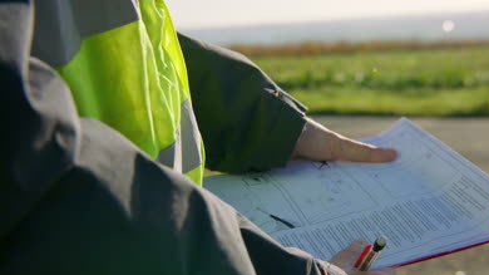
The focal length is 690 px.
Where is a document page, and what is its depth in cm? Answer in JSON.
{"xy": [380, 201], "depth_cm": 81.1}
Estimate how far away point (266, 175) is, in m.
0.882
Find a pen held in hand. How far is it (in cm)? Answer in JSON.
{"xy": [374, 254], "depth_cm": 67.3}
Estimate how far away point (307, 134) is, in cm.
89.9
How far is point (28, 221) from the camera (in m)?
0.497
